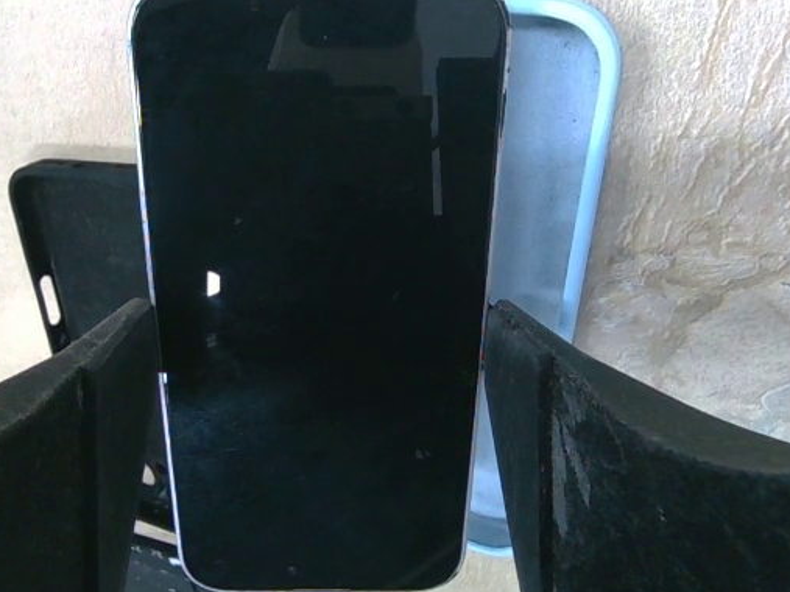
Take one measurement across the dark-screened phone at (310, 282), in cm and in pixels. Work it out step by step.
Actual size ~ 6.9 cm
Edges: (151, 282), (485, 282)
Size in pixels = 485 - 151 = 334 px
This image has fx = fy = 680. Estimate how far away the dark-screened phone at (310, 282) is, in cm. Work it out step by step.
Distance = focal length * actual size / size in pixels = 680 * 6.9 / 334 = 14.0 cm
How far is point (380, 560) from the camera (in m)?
0.165
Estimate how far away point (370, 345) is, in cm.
14.4
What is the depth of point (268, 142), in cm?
13.0
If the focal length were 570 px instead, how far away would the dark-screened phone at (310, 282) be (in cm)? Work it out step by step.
Distance = focal length * actual size / size in pixels = 570 * 6.9 / 334 = 11.8 cm
